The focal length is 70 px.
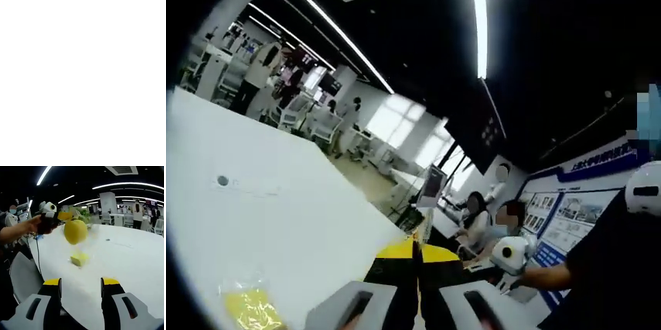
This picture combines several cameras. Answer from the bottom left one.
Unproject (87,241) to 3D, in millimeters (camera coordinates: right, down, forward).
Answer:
(54, -63, 686)

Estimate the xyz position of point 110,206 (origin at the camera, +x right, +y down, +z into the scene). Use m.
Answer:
(2.189, -3.122, 4.497)

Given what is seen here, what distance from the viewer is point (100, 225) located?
1.19 metres

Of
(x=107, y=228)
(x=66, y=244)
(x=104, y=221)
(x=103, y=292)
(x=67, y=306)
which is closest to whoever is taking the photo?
(x=103, y=292)

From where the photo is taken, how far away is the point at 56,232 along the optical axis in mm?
1249

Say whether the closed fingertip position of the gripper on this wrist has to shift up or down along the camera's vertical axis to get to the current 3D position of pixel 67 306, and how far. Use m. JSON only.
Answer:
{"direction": "down", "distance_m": 0.167}

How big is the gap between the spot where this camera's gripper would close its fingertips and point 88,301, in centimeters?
16.9

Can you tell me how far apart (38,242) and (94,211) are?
530.8 cm

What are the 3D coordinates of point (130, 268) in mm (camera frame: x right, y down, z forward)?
(255, 107, 306)

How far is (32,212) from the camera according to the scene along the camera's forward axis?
169.05 inches

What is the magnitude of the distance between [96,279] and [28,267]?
16.01 inches

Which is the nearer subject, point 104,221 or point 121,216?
point 121,216

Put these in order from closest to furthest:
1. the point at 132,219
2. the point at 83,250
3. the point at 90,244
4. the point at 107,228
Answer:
the point at 83,250
the point at 90,244
the point at 107,228
the point at 132,219

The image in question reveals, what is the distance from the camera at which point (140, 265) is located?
299 mm

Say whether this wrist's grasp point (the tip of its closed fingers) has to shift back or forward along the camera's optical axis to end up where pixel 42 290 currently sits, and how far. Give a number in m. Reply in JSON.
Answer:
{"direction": "back", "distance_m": 0.066}

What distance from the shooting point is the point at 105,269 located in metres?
0.35

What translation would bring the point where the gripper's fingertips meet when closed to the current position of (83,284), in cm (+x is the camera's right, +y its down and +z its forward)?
(-0.3, 10.8, 16.0)

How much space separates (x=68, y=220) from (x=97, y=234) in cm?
64.2

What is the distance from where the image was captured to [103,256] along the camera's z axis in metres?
0.44

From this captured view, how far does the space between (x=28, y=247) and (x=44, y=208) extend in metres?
1.16

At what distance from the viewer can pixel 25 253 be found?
998 mm

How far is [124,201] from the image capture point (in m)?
4.37

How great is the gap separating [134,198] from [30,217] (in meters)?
7.01

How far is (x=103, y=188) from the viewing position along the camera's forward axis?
141.64 inches

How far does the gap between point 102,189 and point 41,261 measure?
570.4 cm

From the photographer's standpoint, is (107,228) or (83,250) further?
(107,228)

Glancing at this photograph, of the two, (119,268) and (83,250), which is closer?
(119,268)
